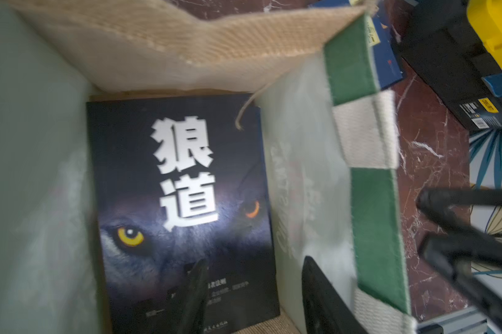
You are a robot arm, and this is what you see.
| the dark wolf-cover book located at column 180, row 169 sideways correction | 3 in left. |
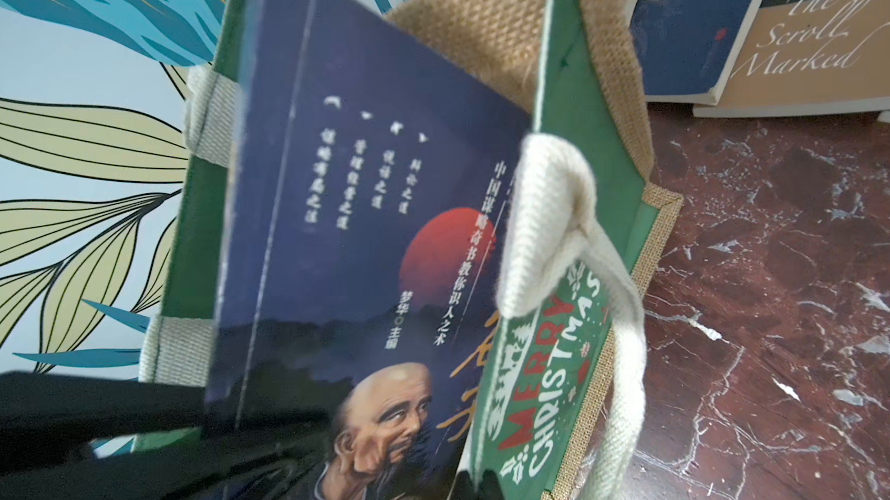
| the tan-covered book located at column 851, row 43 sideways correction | 9 in right. |
